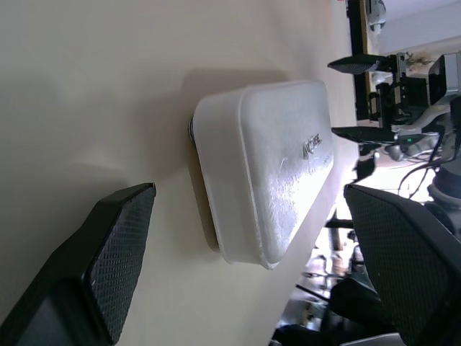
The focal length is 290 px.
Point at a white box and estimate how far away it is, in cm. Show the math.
Location: (274, 165)
Edge pixels: (254, 86), (282, 258)
Size in the image = √((282 − 254)² + (258 − 86)²) = 174 px
Real size ≈ 7.8 cm
Depth = focal length × real size ÷ size in the image = 290 × 7.8 ÷ 174 = 13.0 cm
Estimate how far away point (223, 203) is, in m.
0.126
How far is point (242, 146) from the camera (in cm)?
11.2
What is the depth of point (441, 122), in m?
0.285
